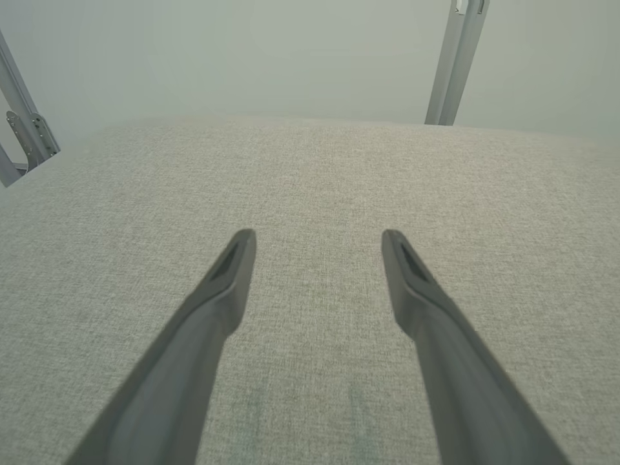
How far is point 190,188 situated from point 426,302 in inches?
9.91

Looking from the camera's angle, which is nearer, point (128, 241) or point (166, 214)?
point (128, 241)

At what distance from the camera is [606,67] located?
0.61 meters

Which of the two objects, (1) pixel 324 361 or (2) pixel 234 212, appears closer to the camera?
(1) pixel 324 361

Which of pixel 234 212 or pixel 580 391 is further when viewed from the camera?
pixel 234 212

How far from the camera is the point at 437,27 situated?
59.4 centimetres

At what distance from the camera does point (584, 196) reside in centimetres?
26.8

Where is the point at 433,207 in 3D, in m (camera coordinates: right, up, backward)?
(0.102, 0.021, -0.256)

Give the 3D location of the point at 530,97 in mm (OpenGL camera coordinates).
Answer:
(487, 299, -665)

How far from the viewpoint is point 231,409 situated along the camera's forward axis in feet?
0.50

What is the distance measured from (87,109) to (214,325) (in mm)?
978

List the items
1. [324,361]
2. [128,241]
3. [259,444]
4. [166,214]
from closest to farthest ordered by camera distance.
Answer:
[259,444]
[324,361]
[128,241]
[166,214]

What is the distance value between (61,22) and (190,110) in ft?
1.10

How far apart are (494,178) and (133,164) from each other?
1.181 feet

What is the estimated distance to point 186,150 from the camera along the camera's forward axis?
342 millimetres

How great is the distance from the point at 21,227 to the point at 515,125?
88.7 cm

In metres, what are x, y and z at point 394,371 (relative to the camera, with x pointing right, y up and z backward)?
(0.044, -0.072, -0.164)

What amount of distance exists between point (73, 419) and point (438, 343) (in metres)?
0.18

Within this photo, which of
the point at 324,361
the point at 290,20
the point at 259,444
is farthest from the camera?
the point at 290,20

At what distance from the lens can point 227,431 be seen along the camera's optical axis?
147 mm

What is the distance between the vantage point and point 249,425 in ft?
0.49

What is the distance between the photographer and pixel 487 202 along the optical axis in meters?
0.26

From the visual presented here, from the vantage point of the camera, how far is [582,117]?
2.224 feet
